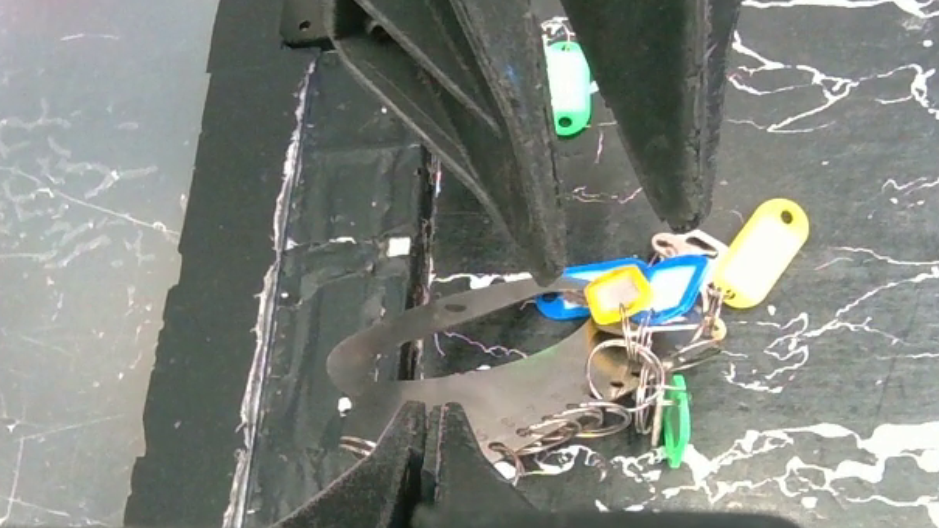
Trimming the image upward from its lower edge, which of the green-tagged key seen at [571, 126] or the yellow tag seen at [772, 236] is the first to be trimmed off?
The yellow tag
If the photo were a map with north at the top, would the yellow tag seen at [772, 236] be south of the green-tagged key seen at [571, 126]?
Yes
